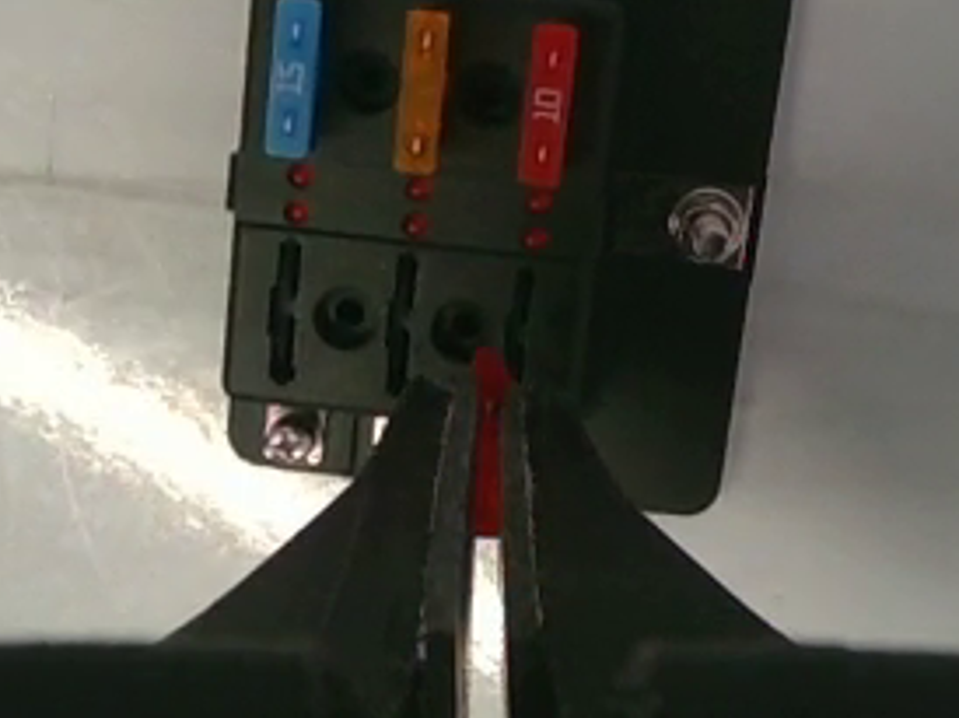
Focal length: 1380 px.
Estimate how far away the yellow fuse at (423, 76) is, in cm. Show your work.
Real size ≈ 2.0 cm
Opposite edges: (415, 174), (429, 13)
Apparent size = √((429 - 415)² + (174 - 13)²) = 162 px
Distance from the camera = focal length × real size / apparent size = 1380 × 2.0 / 162 = 17.0 cm
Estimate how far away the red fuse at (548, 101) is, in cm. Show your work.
Real size ≈ 2.0 cm
Opposite edges: (540, 188), (556, 24)
Apparent size = √((556 - 540)² + (188 - 24)²) = 165 px
Distance from the camera = focal length × real size / apparent size = 1380 × 2.0 / 165 = 16.7 cm
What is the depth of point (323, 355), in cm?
17.8
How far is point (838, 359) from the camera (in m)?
0.196
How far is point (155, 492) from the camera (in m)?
0.205
